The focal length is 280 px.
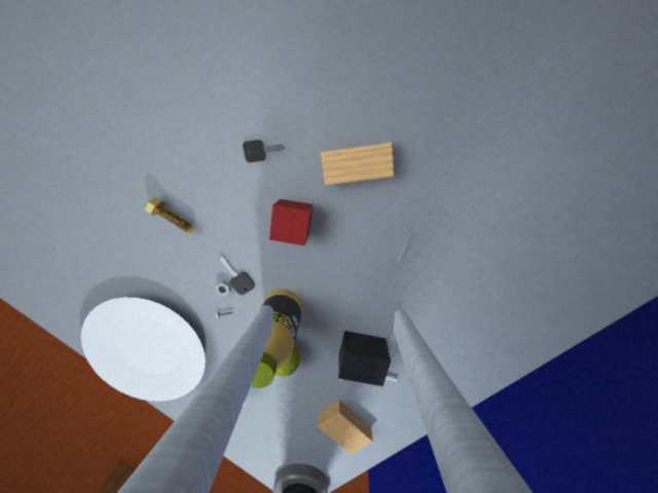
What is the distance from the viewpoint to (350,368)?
0.342 metres

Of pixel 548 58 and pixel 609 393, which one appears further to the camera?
pixel 609 393

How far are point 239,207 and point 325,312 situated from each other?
0.170 m

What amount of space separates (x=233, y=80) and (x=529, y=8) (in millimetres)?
286

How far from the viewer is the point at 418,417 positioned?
419 mm

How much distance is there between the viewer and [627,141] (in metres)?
0.290

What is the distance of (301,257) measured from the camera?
34.7cm

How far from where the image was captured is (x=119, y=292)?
0.374m

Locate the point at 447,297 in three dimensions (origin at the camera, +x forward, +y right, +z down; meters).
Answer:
(0.355, 0.149, 0.064)

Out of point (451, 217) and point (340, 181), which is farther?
point (451, 217)

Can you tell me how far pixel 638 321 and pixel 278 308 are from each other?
66.4 centimetres

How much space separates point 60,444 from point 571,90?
2645 mm

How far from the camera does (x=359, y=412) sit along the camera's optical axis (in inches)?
16.59

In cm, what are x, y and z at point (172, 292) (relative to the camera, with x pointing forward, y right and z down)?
(37.1, -20.5, 6.0)

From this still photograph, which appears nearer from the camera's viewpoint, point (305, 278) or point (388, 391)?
point (305, 278)

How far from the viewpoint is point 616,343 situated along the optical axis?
52.4 cm

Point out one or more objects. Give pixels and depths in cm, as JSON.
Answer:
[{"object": "block", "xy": [290, 222], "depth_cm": 29.4}, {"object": "bottle", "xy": [280, 335], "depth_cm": 28.2}, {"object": "nut", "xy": [221, 291], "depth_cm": 36.2}, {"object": "bolt", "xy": [171, 216], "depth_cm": 32.3}, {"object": "key", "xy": [258, 150], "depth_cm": 30.6}]

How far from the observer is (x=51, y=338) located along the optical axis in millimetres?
1427
